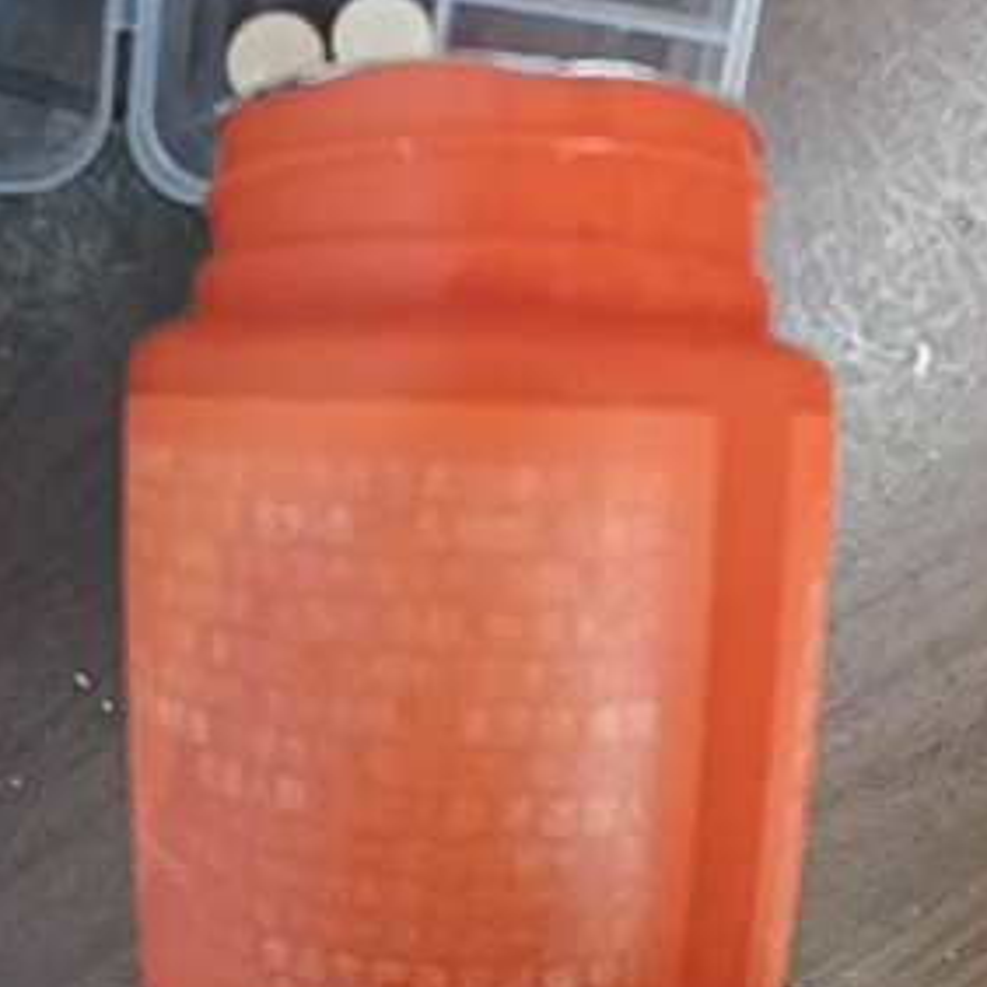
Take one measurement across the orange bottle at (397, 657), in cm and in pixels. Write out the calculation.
Physical size ~ 4.5 cm
Opposite edges: (131, 657), (817, 657)
Apparent size = 817 - 131 = 686 px
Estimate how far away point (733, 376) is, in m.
0.067
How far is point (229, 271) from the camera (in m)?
0.076
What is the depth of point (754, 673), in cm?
6.9
